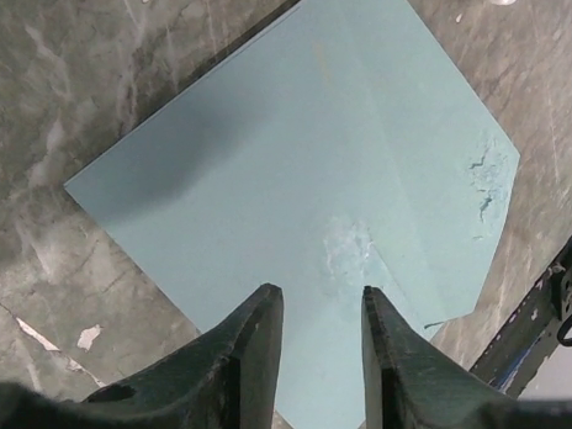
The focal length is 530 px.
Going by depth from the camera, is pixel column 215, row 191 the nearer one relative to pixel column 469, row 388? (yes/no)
no
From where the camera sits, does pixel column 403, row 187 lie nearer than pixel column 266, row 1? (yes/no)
no
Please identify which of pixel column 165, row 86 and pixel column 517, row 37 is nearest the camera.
pixel column 165, row 86
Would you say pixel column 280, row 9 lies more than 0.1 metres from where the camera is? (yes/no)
yes
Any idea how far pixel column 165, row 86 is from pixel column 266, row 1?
0.044 metres
